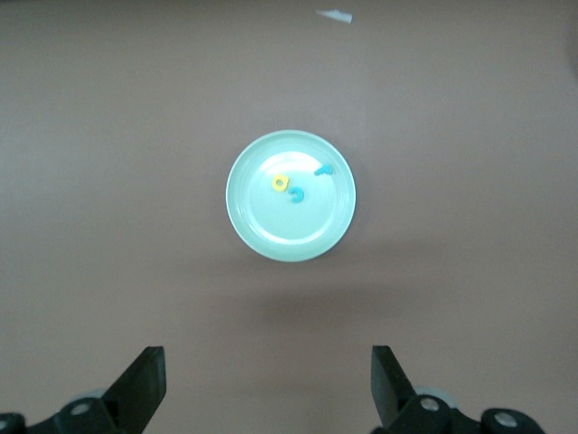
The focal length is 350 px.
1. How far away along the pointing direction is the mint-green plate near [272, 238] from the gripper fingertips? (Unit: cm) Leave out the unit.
39.5
